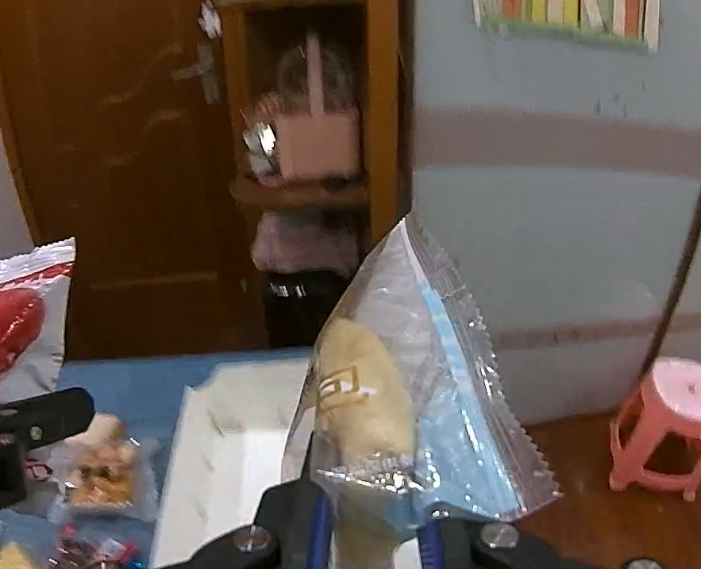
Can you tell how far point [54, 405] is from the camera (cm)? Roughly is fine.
15 cm
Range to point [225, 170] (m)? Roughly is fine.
1.51 m
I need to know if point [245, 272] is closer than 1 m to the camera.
no
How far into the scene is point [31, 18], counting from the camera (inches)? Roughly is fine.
45 in
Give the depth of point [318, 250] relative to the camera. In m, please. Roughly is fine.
1.26 m
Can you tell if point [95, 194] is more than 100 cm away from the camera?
yes
